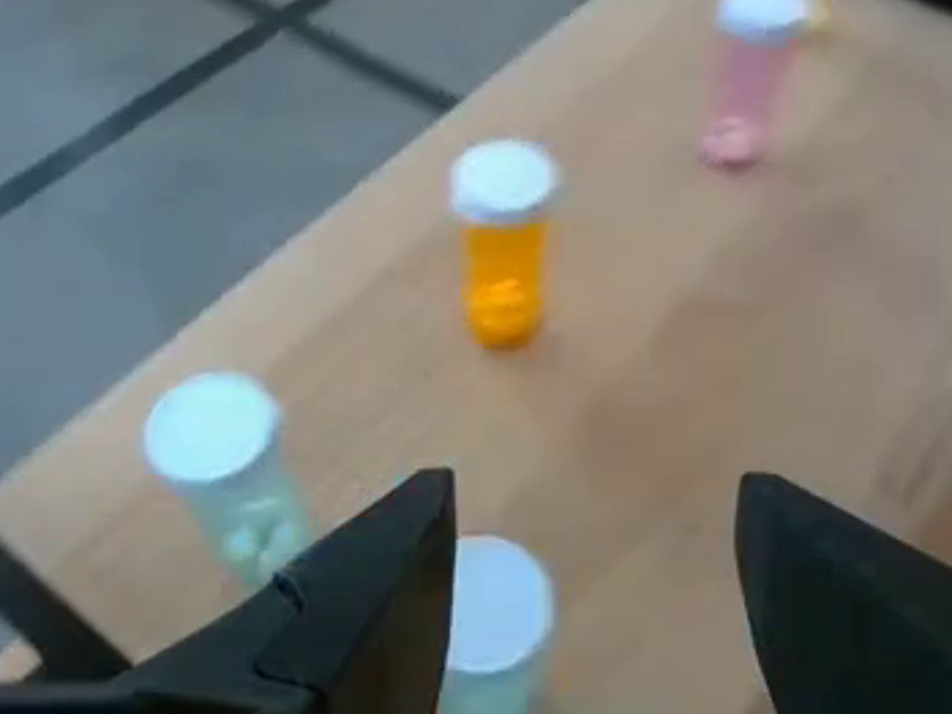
**Printing this photo line by line beginning at the top, would the white cap at (506,173) start printing earlier than the pink bottle at (765,4)?**
No

**If sunlight bounced off a mirror at the white cap at (506,173) and landed on the pink bottle at (765,4), which way in the frame would the reflected light travel, left or right?**
Right

**If the camera rolled a half turn around its lens axis, which side of the image would the pink bottle at (765,4) be on, left or right?**
Left

